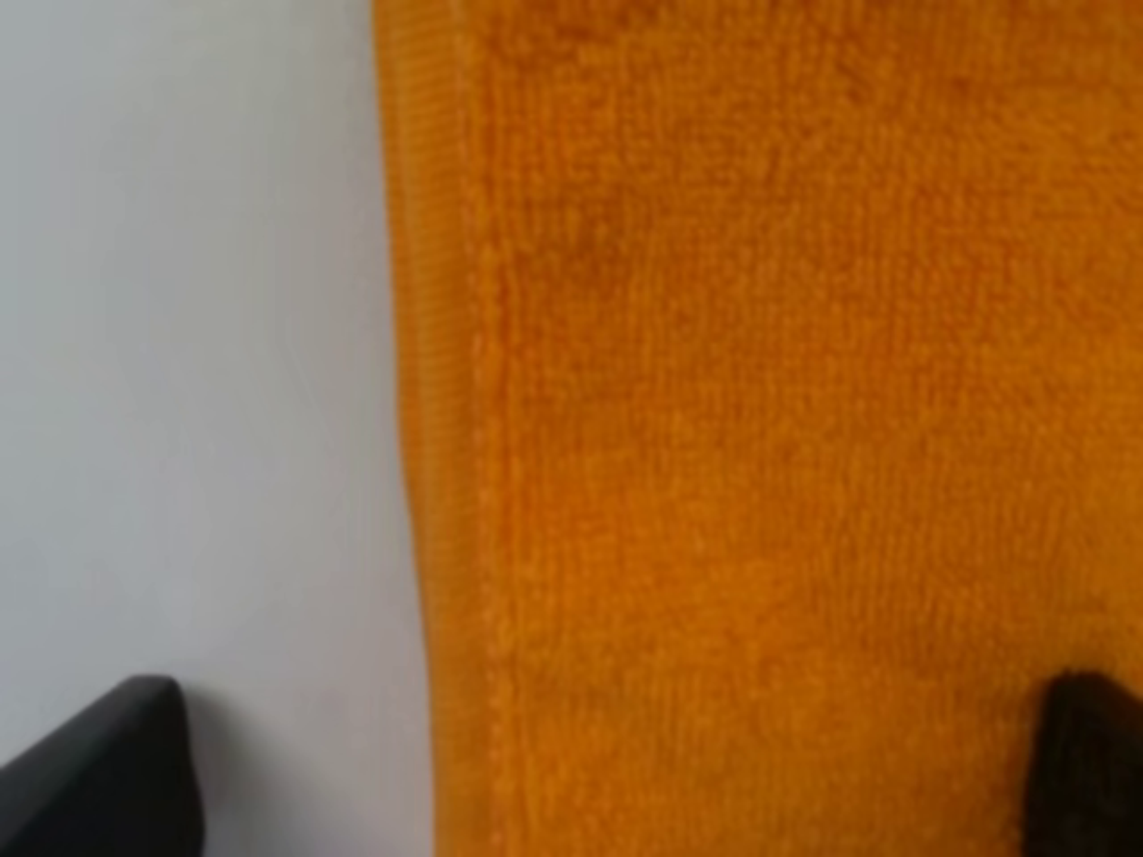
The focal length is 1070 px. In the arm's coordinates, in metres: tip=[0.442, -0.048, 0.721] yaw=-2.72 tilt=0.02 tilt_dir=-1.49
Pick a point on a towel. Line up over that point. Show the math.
Towel: at (806, 449)
Where the gripper would land: (609, 712)
Offset right in the picture ≈ 0.020 m
Offset up in the picture ≈ 0.032 m
Picture right, in the arm's axes = (cos(yaw), sin(yaw)) = (cos(-2.72), sin(-2.72)) = (-0.912, -0.409)
Picture up, in the arm's axes = (-sin(yaw), cos(yaw)) = (0.409, -0.912)
Move = offset right × picture right + offset up × picture up = 0.020 × (-0.912, -0.409) + 0.032 × (0.409, -0.912) = (-0.005, -0.037) m
Target = tip + move = (0.442, -0.048) + (-0.005, -0.037) = (0.437, -0.085) m
Distance to move = √((-0.005)² + (-0.037)²) = 0.037 m
Lined up before the move (within 0.02 m)? 0.037 ≥ 0.02, so no
